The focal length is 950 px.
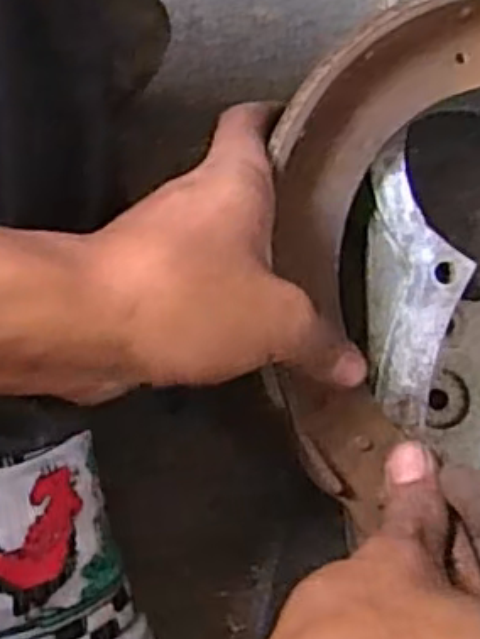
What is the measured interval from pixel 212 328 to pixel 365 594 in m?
0.09

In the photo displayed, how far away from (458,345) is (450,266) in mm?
64

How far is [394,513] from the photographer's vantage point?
334 mm

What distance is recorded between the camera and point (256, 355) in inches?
11.92

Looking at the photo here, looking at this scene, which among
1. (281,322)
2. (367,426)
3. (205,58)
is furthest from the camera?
(205,58)

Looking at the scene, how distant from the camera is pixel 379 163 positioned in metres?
0.39

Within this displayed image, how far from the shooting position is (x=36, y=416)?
0.30 meters

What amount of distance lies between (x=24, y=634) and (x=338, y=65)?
0.791 ft

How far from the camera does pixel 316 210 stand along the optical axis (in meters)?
0.37

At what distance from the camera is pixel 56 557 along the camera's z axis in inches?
13.21

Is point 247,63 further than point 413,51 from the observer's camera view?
Yes

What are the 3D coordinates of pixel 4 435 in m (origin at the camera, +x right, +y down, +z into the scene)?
(-0.075, 0.037, 0.298)

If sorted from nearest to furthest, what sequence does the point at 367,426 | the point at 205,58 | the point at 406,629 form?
1. the point at 406,629
2. the point at 367,426
3. the point at 205,58

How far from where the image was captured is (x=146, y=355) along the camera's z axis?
11.15 inches

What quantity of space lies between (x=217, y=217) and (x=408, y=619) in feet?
0.44

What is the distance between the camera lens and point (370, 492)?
14.05 inches

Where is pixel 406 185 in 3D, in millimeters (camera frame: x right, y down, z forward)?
(67, -55, 391)

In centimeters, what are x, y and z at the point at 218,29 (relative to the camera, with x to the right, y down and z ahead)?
(-1.1, -14.4, 47.1)

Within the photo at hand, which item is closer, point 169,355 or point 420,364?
point 169,355

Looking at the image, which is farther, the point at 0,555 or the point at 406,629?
the point at 0,555

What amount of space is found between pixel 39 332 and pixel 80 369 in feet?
0.08

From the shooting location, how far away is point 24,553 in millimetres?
329
